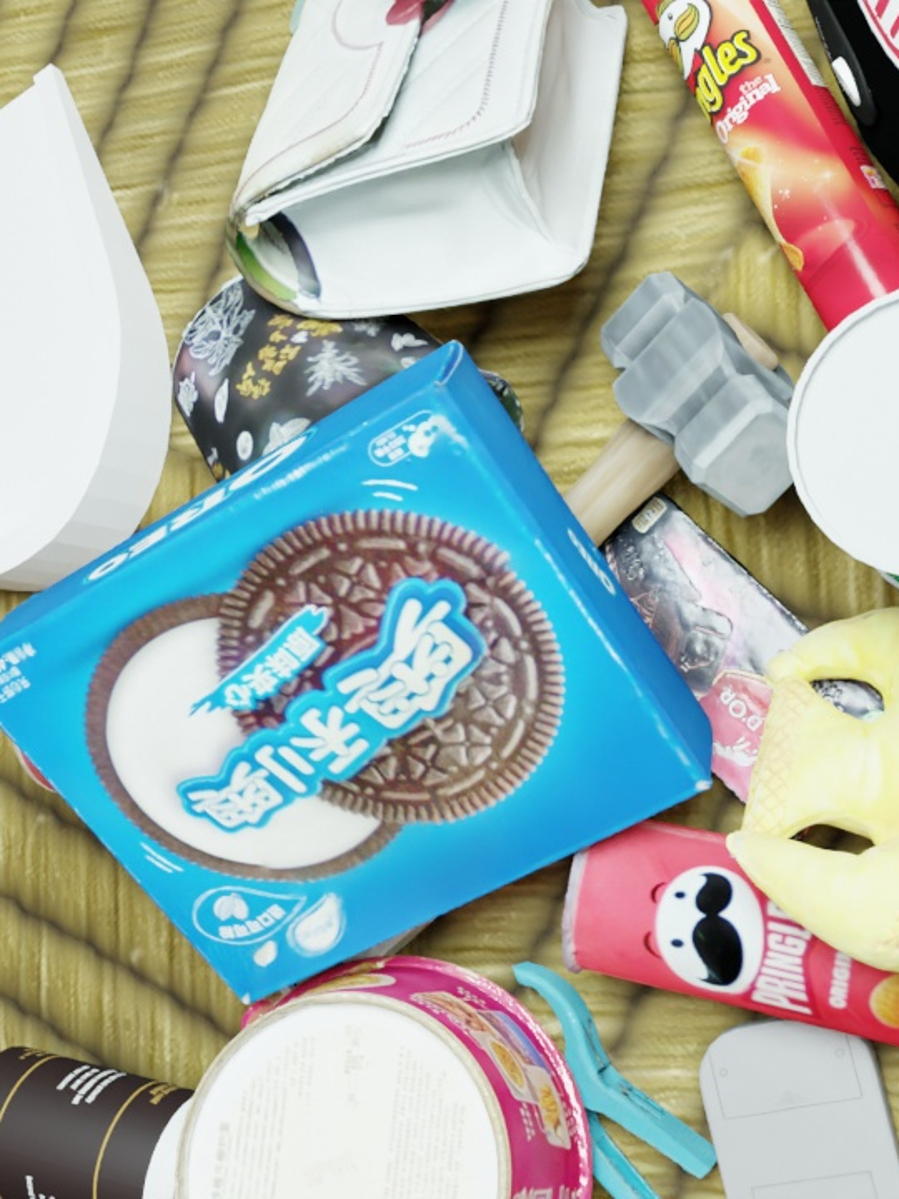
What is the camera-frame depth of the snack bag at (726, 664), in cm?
66.5
